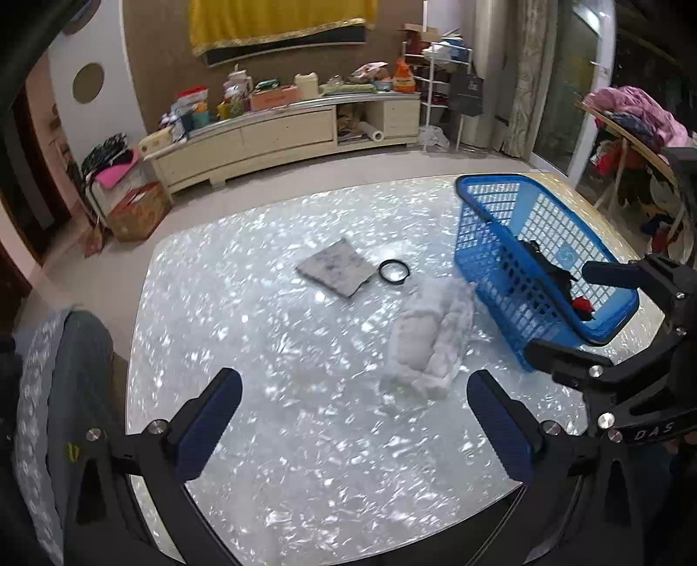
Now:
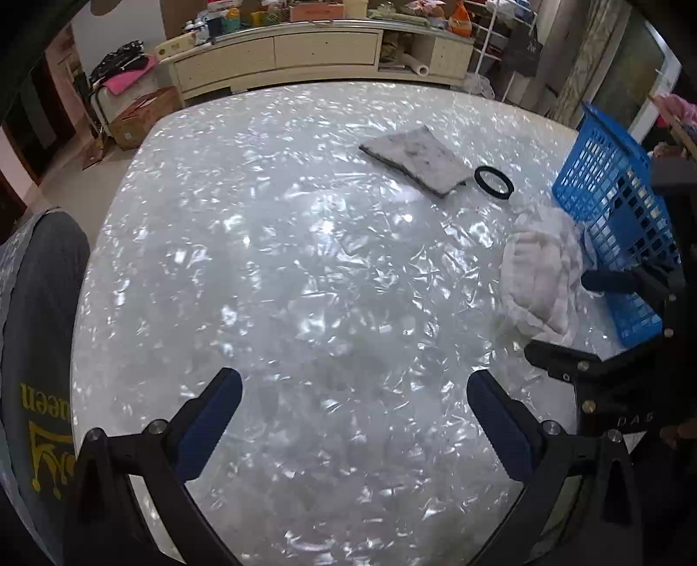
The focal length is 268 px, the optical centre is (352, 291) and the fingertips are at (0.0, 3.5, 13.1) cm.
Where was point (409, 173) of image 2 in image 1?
[326, 285]
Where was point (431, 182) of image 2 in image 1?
[341, 289]
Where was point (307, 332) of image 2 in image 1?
[269, 395]
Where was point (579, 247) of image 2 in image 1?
[469, 304]
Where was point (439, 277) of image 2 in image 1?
[344, 355]
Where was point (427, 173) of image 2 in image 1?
[339, 281]
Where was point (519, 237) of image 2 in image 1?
[405, 315]
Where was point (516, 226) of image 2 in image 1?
[405, 306]
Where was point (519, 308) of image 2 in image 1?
[400, 366]
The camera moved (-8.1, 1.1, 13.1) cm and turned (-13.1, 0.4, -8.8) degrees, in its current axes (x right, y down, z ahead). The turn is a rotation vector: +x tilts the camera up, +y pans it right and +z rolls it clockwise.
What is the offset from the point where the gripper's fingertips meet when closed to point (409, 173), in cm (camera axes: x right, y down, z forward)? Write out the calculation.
Match in image 1: (326, 285)
Lens distortion: small
Corrected for the turn = (326, 285) rotated by (13.1, -0.4, 8.8) degrees = (329, 218)
Disparity in x = 329 - 409 = -80 px
Pixels from centre = 329 - 352 = -23 px
Depth = (focal length * move right - pixels from centre * move ahead) / disparity = (268 * (-8.1) - (-23) * 13.1) / (-80) = (-2170.8 - (-301.3)) / (-80) = -1869.5 / (-80) = 23.4 cm
Right of the camera ~ 5.4 cm
Down from the camera ~ -11.3 cm
Offset = (right, down, depth) - fingertips = (5.4, -11.3, 23.4) - (0.0, 3.5, 13.1) = (5.4, -14.8, 10.3) cm
Between the fingers? no
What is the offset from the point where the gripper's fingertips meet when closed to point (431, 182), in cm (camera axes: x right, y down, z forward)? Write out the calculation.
Match in image 1: (341, 289)
Lens distortion: too large to triangulate
Depth by eye ~ 22.0 cm
Right of the camera ~ 7.2 cm
Down from the camera ~ -9.8 cm
Offset = (right, down, depth) - fingertips = (7.2, -9.8, 22.0) - (0.0, 3.5, 13.1) = (7.2, -13.3, 8.9) cm
Between the fingers? no
